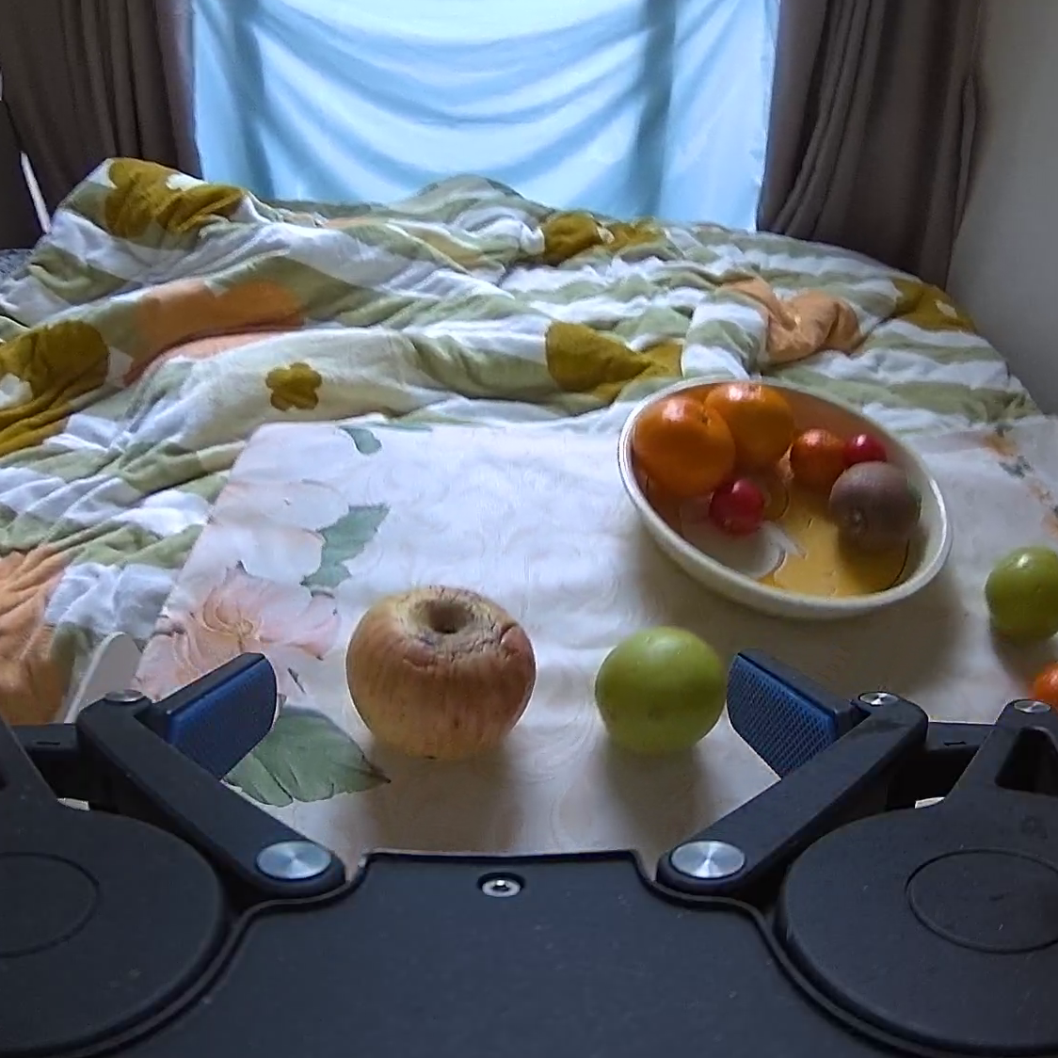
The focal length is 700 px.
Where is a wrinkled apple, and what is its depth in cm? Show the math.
Position in the image: (440, 672)
Edges: (346, 663), (535, 682)
Size in pixels = sqrt((535 - 346)^2 + (682 - 663)^2) = 190 px
True size ≈ 6.9 cm
Depth = focal length * true size / size in pixels = 700 * 6.9 / 190 = 25.4 cm
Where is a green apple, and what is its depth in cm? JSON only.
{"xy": [659, 691], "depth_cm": 24.8}
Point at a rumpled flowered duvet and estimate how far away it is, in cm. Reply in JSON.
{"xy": [125, 369], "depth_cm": 83.5}
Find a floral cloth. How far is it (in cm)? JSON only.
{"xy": [483, 520], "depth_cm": 37.8}
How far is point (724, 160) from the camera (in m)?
1.418
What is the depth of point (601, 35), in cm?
124.5
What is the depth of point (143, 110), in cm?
116.5
